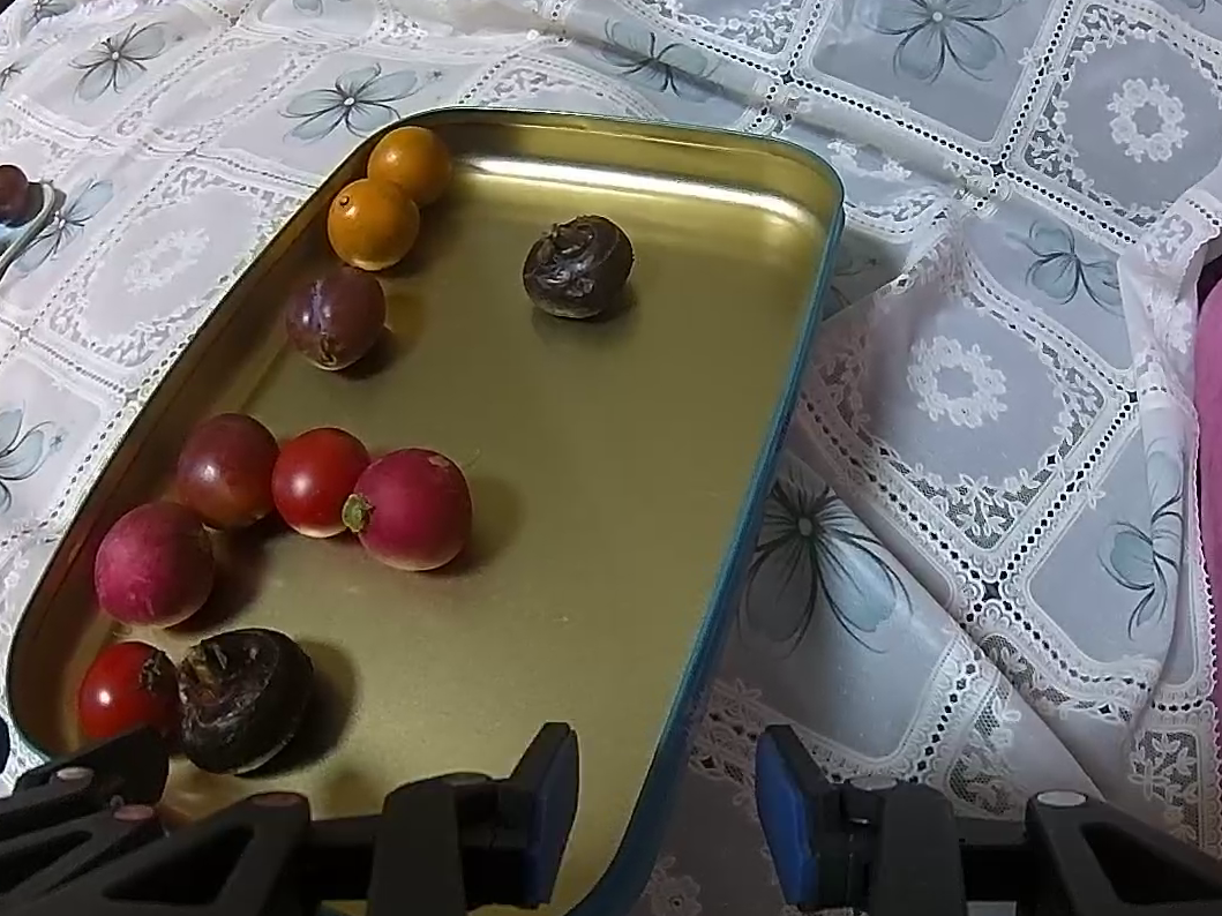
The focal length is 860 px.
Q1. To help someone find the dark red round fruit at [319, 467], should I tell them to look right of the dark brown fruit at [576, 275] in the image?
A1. no

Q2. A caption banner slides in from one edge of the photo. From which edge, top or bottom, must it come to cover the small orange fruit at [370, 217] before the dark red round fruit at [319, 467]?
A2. top

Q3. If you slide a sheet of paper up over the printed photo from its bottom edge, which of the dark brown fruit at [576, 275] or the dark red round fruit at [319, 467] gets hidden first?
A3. the dark red round fruit

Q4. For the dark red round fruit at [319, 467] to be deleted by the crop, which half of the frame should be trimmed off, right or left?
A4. left

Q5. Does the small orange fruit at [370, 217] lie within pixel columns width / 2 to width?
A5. no

